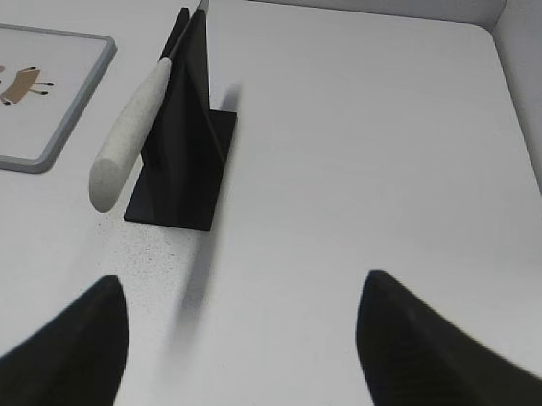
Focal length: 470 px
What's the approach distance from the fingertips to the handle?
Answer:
16 centimeters
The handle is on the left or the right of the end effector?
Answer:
left
